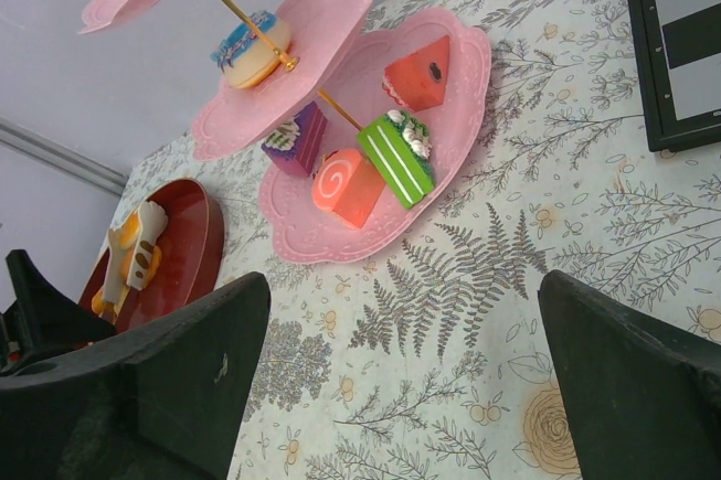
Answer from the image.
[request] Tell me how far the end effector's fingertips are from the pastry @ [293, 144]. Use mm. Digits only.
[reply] 337
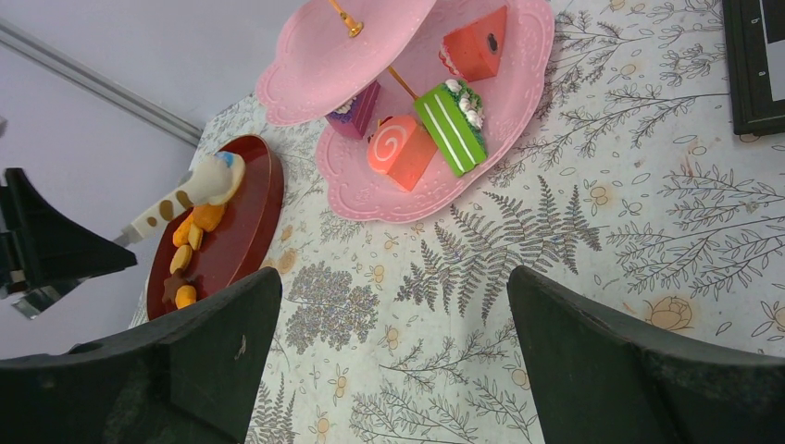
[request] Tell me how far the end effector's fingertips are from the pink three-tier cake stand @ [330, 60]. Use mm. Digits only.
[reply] 237
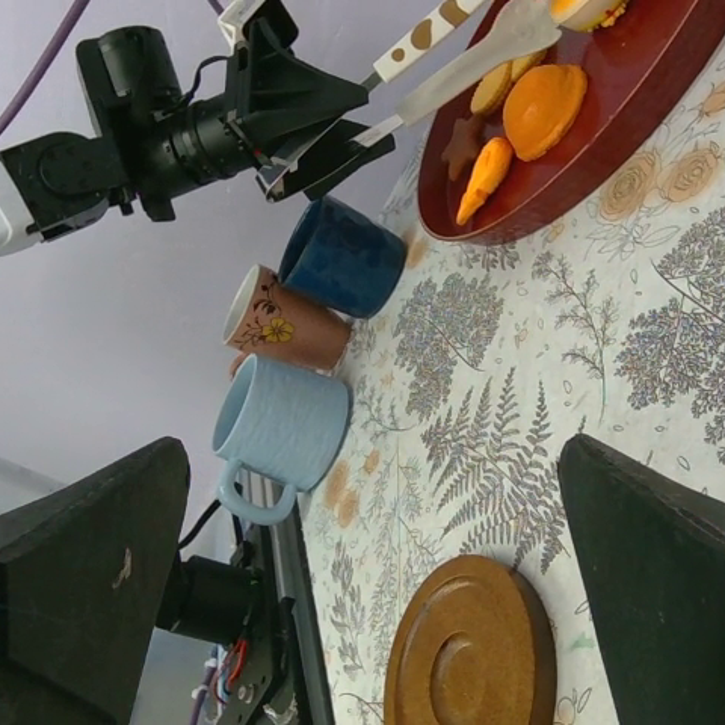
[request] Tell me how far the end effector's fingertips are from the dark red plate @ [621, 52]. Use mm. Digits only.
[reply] 342
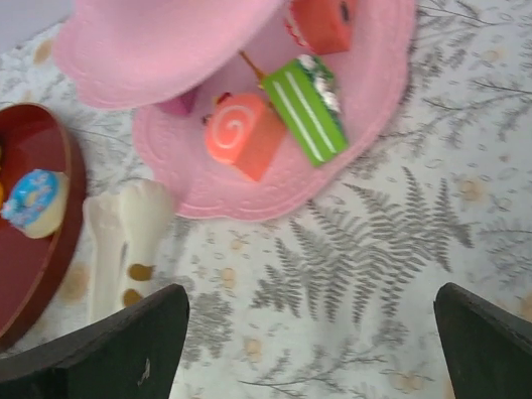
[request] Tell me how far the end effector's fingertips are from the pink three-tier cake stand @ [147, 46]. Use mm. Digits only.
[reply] 219
